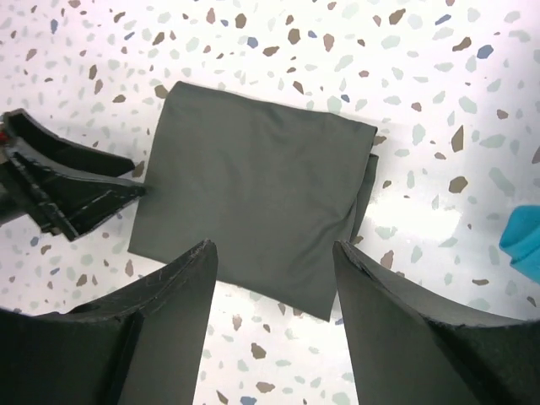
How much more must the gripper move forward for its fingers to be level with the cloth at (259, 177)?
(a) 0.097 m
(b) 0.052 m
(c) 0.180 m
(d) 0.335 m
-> c
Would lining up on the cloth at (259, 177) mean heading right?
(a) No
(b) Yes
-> a
